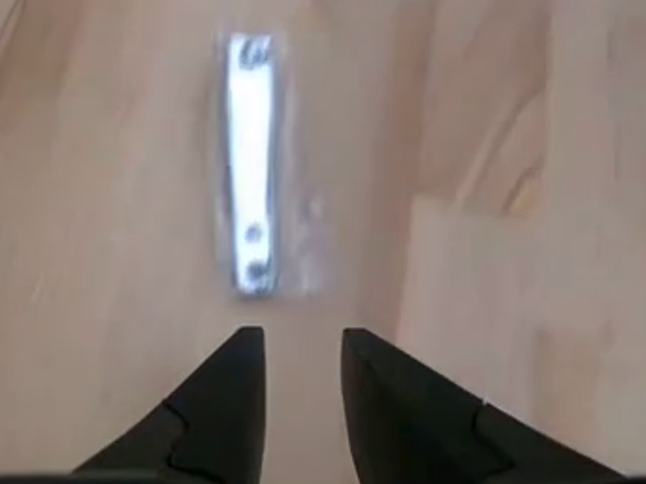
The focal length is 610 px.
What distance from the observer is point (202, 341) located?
17.3 centimetres

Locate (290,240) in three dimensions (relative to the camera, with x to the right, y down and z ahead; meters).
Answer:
(-0.011, -0.001, 0.189)

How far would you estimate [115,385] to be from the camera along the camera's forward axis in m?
0.162

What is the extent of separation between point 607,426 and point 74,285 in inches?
6.68

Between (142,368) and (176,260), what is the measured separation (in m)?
0.033

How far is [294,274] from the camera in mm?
186

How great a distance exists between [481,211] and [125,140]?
11.8 centimetres

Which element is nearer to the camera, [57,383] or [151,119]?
[57,383]

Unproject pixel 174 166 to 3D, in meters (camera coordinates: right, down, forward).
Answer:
(-0.046, -0.023, 0.185)

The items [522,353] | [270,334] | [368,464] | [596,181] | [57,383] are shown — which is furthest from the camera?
[596,181]

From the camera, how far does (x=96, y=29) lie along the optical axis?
0.627 ft

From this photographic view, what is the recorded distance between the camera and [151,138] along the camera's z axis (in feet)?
0.609

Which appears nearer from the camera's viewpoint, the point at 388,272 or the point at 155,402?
the point at 155,402

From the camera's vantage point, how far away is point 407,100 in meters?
0.216

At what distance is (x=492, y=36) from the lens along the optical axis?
0.235 m

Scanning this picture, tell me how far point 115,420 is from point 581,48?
21.4 cm

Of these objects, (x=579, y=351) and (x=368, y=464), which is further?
(x=579, y=351)

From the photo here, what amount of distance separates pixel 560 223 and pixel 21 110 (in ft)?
0.591

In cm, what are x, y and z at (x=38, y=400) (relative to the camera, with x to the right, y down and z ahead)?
(-7.7, 4.3, 15.5)

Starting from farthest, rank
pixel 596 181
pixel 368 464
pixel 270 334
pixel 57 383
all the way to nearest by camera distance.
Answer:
1. pixel 596 181
2. pixel 270 334
3. pixel 57 383
4. pixel 368 464

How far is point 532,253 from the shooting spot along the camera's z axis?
0.697 feet

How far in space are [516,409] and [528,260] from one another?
0.161 ft

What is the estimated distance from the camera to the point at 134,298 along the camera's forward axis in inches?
6.70
